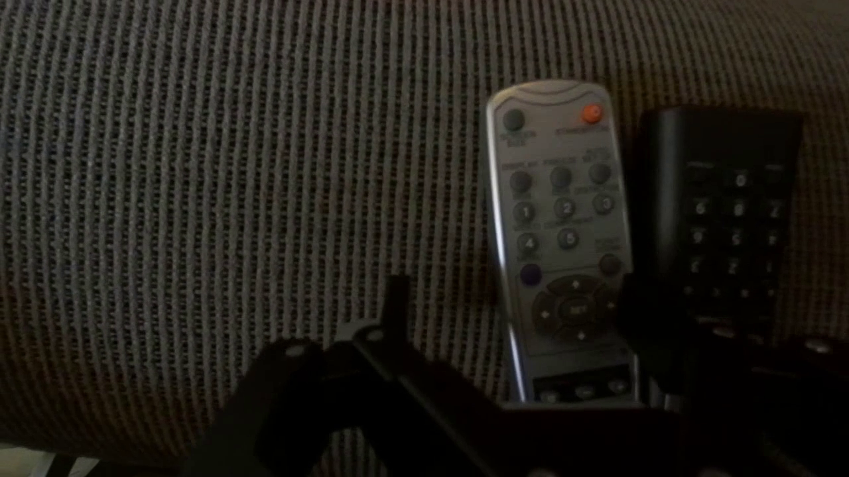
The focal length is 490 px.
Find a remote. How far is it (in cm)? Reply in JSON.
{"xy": [552, 164], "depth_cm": 17.3}
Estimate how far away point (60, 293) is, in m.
0.176
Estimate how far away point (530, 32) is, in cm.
19.7
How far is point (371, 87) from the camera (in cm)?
18.6
